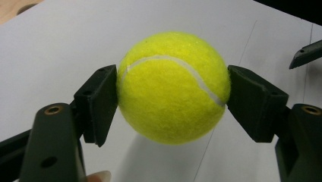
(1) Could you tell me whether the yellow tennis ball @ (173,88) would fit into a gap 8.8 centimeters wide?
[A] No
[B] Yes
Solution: B
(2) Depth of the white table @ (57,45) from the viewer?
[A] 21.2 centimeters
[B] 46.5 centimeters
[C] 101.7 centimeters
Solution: A
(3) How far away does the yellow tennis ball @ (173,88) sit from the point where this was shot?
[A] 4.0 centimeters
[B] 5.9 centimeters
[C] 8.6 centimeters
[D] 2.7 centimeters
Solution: C
